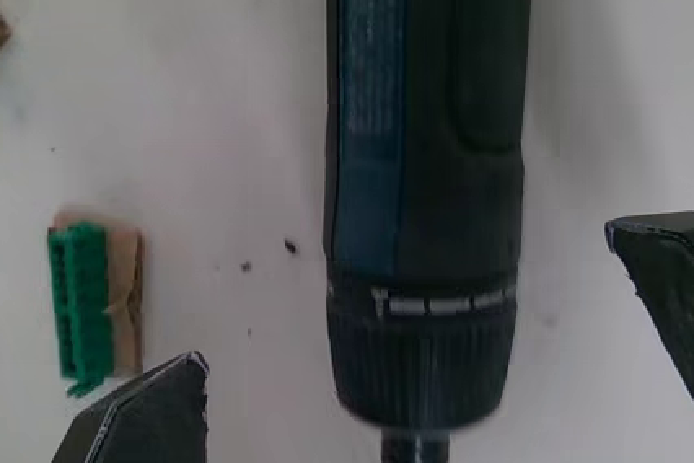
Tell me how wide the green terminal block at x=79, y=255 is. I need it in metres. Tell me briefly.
Maybe 0.016 m.

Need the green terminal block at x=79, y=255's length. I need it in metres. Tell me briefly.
That's around 0.051 m.

